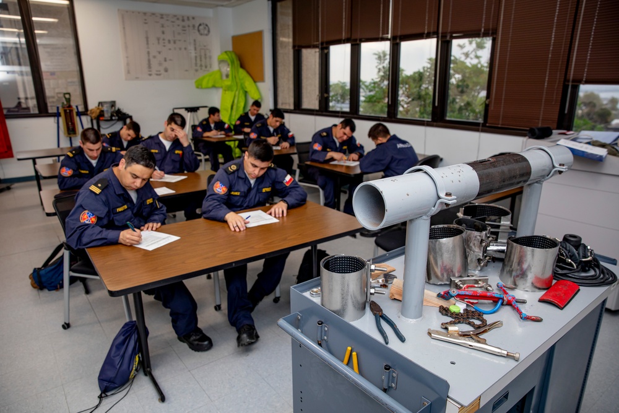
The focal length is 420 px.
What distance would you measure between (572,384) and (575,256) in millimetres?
565

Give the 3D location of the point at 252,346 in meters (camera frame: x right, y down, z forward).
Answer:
(-0.33, 0.82, 2.46)

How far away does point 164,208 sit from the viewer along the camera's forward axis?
2699mm

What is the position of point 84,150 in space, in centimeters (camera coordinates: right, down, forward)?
(-204, -50, 379)

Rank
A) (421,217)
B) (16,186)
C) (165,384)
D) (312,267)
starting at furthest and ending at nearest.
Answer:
(16,186) > (312,267) > (165,384) > (421,217)

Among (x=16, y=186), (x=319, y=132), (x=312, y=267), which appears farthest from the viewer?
(x=16, y=186)

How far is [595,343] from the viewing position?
170 cm

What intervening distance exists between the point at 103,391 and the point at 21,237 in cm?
293

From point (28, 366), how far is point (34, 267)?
1.41 meters

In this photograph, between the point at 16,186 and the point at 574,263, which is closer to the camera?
the point at 574,263

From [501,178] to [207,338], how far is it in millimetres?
1852

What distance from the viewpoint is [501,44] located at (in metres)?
4.01

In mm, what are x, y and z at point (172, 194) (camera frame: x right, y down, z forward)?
(-1023, -88, 3123)

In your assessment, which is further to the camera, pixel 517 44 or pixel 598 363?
pixel 517 44

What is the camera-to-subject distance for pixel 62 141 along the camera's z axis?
689 centimetres

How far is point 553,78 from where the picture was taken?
3689 millimetres

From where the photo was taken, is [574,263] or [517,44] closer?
[574,263]

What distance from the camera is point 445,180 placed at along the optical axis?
108 centimetres

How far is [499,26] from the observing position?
399 centimetres

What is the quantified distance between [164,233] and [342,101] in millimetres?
4265

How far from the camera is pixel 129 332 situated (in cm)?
208

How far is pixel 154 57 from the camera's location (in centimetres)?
756

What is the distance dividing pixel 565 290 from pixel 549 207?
1.95m
